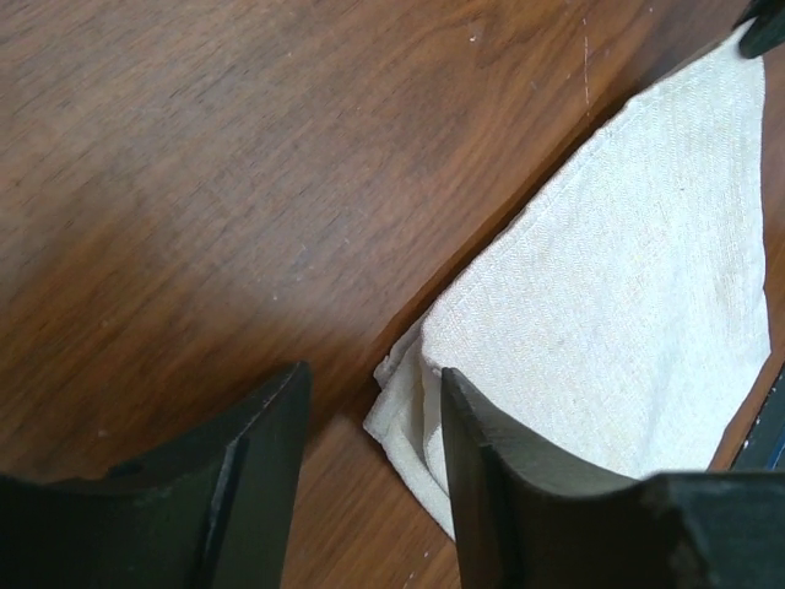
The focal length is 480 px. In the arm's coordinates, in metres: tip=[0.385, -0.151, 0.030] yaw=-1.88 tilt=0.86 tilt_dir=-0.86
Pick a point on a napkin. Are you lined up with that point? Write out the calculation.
Napkin: pixel (589, 307)
Going straight down, the gripper lands at: (350, 365)
Gap right in the image ≈ 0.127 m
Gap up in the image ≈ 0.010 m
Image right, in the arm's axes = (cos(yaw), sin(yaw)) = (cos(-1.88), sin(-1.88)) = (-0.304, -0.953)
Image up, in the arm's axes = (-sin(yaw), cos(yaw)) = (0.953, -0.304)
Move = gap right × image right + gap up × image up = 0.127 × (-0.304, -0.953) + 0.010 × (0.953, -0.304) = (-0.029, -0.124) m
Target = tip + move = (0.385, -0.151) + (-0.029, -0.124) = (0.356, -0.275) m
Length of the move = √((-0.029)² + (-0.124)²) = 0.127 m
Lined up (within 0.02 m)? 0.127 ≥ 0.02, so no
